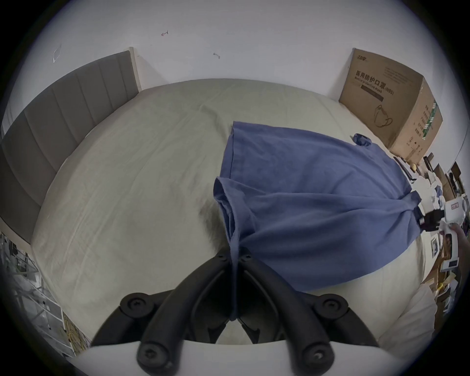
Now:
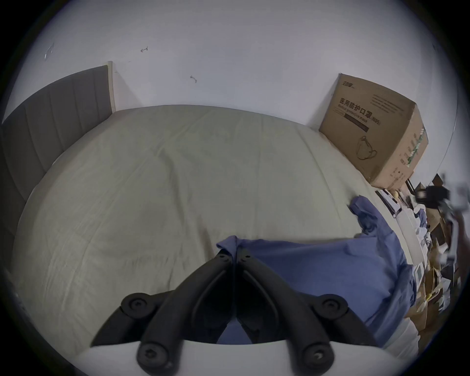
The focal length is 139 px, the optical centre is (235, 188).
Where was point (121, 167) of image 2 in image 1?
[166, 120]
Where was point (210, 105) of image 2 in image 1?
[234, 78]
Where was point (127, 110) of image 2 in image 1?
[154, 87]
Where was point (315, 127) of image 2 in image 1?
[335, 97]
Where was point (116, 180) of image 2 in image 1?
[163, 128]
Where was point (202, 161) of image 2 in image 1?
[239, 113]
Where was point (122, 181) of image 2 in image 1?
[170, 128]
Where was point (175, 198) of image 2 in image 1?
[221, 134]
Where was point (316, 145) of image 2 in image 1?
[335, 111]
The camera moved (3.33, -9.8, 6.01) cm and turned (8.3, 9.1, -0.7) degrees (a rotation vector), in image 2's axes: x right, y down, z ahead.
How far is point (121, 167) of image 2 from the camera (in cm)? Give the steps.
Same point in image 1: (166, 120)
Lens distortion: too large to triangulate
Depth ~ 27.1 cm
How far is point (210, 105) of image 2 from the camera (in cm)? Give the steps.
Same point in image 1: (234, 78)
Lens distortion: too large to triangulate
Depth ~ 74.8 cm
